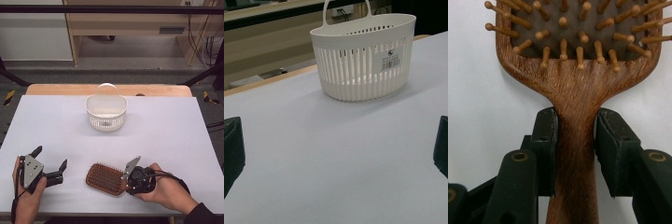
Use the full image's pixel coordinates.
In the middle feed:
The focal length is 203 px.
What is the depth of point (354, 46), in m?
0.26
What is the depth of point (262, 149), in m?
0.25
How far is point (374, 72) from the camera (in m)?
0.28
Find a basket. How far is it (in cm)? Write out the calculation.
Pixel: (366, 60)
Opposite edges: (313, 50), (411, 50)
Size in the image = 411 - 313 = 98 px
Actual size: about 14.1 cm
Distance = focal length * actual size / size in the image = 203 * 14.1 / 98 = 29.2 cm
